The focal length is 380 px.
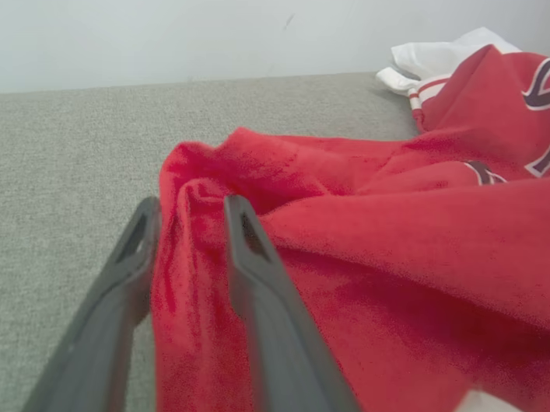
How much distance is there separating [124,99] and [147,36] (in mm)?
223

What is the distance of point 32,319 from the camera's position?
116 mm

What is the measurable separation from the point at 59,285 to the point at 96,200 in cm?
4.9

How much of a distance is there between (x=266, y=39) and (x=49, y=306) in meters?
0.447

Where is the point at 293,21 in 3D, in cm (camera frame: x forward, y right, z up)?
(48.2, 2.3, 23.3)

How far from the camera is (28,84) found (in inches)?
15.85

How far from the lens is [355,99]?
300mm

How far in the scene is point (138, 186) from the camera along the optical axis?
6.96 inches

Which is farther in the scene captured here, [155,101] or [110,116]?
[155,101]

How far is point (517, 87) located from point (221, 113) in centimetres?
16.9

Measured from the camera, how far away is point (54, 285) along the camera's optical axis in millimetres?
127

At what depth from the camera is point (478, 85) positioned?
0.232m

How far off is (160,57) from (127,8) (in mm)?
68

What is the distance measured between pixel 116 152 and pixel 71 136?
33 millimetres

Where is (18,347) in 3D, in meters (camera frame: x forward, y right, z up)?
(0.108, -0.083, -0.047)

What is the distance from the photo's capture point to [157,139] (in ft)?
0.700

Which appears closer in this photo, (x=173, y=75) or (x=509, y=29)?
(x=173, y=75)

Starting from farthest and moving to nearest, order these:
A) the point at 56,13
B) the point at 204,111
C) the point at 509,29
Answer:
the point at 509,29 → the point at 56,13 → the point at 204,111

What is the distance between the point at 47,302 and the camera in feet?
0.399

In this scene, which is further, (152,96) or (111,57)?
(111,57)

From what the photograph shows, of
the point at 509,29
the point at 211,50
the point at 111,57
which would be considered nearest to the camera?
the point at 111,57

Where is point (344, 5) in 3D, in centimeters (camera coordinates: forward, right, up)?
(49.3, 8.6, 25.3)

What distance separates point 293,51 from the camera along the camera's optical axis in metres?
0.507
